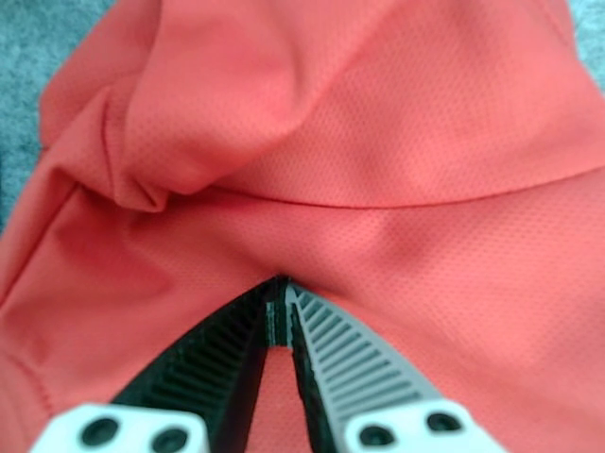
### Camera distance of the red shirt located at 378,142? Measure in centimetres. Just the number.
11.4

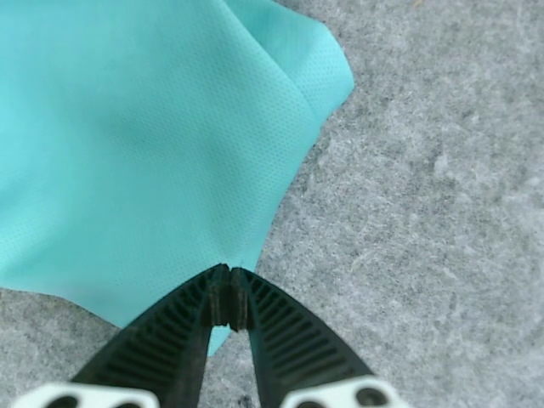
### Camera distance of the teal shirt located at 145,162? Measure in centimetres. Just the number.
16.1

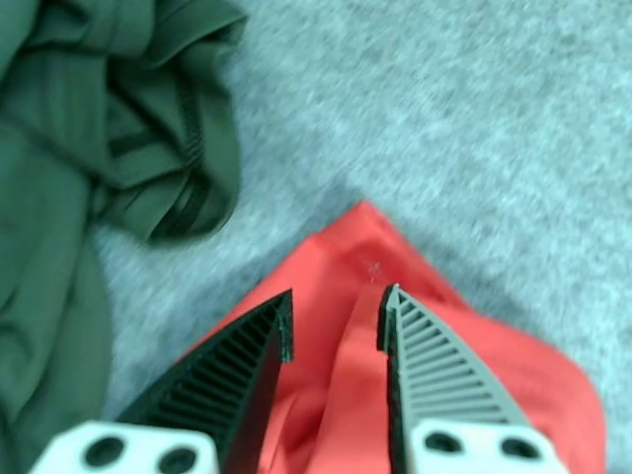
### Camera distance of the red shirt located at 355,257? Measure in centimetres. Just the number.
15.9

